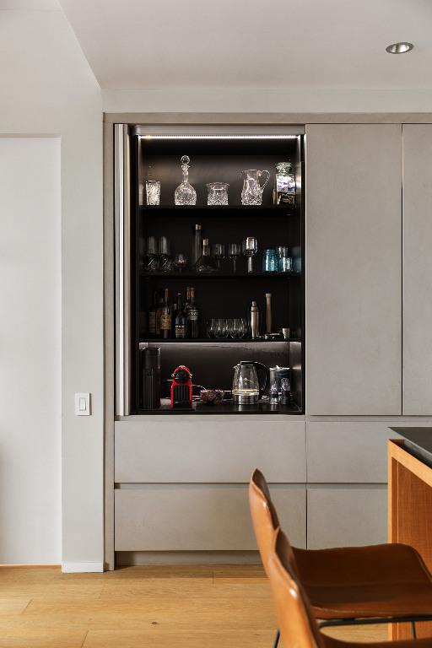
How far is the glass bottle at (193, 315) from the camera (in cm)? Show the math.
Edges: (193, 287), (193, 339)
Real size ≈ 29.7 cm
Apparent size = 339 − 287 = 52 px
Focal length ≈ 600 px
Distance from the camera = focal length × real size / apparent size = 600 × 29.7 / 52 = 342.7 cm
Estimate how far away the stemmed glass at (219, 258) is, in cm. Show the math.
Edges: (218, 243), (219, 269)
Real size ≈ 15.0 cm
Apparent size = √((219 − 218)² + (269 − 243)²) = 26 px
Distance from the camera = focal length × real size / apparent size = 600 × 15.0 / 26 = 346.2 cm
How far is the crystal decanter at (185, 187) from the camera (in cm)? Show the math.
Edges: (185, 155), (185, 206)
Real size ≈ 28.6 cm
Apparent size = 206 − 155 = 51 px
Distance from the camera = focal length × real size / apparent size = 600 × 28.6 / 51 = 336.5 cm
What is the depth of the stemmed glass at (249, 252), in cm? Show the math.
Edges: (250, 236), (250, 272)
Real size ≈ 20.4 cm
Apparent size = 272 − 236 = 36 px
Distance from the camera = focal length × real size / apparent size = 600 × 20.4 / 36 = 340.0 cm
